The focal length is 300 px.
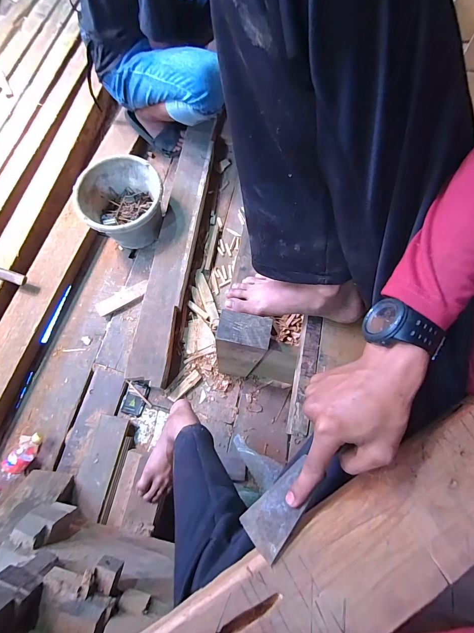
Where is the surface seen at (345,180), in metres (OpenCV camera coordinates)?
(0.106, -0.135, 0.295)

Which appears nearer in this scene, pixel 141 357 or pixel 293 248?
pixel 293 248

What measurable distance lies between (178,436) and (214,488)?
205 mm

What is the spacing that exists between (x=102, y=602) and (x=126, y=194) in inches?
43.32

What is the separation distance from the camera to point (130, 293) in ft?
3.35

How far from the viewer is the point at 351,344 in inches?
20.79

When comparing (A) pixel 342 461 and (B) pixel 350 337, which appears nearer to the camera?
(A) pixel 342 461

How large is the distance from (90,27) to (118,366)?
1066 mm

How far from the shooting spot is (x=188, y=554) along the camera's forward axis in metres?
0.37

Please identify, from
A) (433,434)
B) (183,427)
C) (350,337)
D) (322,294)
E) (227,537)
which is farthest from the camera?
(183,427)

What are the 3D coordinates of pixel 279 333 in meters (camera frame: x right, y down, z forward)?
(0.129, 0.047, 0.923)

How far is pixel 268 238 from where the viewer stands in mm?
422

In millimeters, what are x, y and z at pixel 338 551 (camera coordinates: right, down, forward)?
(98, 227, 299)

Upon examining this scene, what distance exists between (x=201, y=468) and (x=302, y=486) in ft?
0.88

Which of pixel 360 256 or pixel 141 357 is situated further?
pixel 141 357

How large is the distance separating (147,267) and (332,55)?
940 millimetres

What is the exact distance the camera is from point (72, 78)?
118.1 centimetres

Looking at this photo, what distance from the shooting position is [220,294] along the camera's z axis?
3.507 feet

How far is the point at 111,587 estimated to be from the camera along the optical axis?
41.1 cm

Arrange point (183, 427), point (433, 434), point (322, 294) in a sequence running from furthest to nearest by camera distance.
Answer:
1. point (183, 427)
2. point (322, 294)
3. point (433, 434)

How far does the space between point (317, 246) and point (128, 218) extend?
83.7cm

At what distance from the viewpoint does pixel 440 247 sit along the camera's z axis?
10.78 inches

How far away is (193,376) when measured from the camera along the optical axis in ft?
3.19
